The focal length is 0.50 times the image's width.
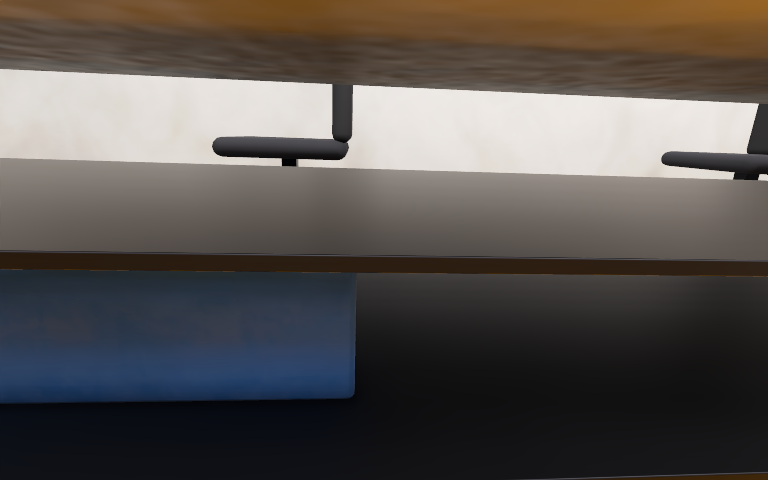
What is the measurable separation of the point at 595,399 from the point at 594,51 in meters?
0.529

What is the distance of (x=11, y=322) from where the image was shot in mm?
455

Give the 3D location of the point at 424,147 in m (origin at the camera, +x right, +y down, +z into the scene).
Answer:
(0.239, -0.547, 2.313)

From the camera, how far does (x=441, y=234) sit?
0.408 metres

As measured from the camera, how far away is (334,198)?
0.611 meters

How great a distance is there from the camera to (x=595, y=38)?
547 millimetres

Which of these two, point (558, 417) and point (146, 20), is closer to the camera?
point (558, 417)

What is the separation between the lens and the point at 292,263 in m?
0.325

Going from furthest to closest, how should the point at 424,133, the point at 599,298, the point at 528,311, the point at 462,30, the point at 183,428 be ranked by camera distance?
the point at 424,133, the point at 599,298, the point at 528,311, the point at 462,30, the point at 183,428

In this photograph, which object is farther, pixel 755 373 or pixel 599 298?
pixel 599 298

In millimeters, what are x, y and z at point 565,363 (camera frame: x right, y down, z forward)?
(287, 195, 618)

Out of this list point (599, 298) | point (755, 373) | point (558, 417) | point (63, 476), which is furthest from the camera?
point (599, 298)

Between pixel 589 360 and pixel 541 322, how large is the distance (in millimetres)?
133

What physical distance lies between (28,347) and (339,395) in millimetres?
374

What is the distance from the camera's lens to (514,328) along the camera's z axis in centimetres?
72.7

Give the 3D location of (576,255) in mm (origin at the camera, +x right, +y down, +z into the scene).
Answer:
(172, 14, 350)

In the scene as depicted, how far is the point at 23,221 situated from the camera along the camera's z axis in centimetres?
39.9

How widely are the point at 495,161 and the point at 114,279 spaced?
221.4 cm

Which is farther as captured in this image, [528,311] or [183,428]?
[528,311]

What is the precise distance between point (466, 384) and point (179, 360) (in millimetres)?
381

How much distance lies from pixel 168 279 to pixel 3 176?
0.552m

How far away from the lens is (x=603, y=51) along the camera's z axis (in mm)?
622

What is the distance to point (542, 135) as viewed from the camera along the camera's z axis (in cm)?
234.3
